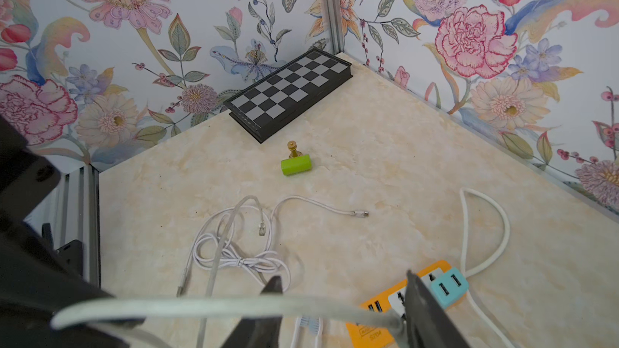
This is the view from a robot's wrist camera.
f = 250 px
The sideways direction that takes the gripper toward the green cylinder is left.
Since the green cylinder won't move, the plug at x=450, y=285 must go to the left in the image to meet it.
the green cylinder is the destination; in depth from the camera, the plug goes farther
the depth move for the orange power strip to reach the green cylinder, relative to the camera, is farther
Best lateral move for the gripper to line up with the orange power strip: right.
